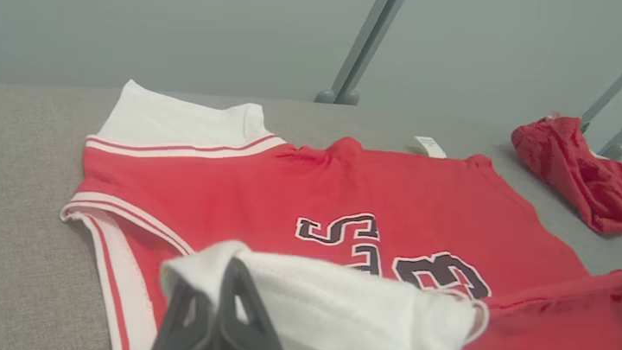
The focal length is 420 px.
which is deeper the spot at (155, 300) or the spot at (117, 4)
The spot at (117, 4).
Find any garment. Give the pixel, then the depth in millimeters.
(362, 185), 348 millimeters
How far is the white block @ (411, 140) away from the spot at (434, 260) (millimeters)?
Not in this picture.
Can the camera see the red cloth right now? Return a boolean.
True
